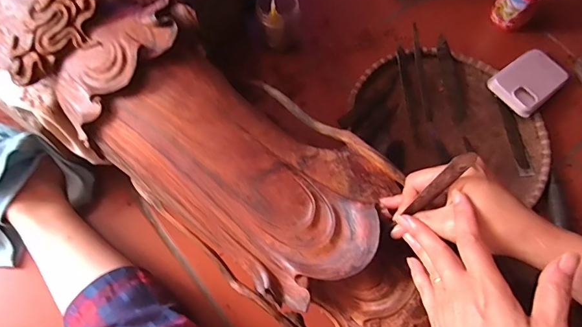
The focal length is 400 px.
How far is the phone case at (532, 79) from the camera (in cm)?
70.9
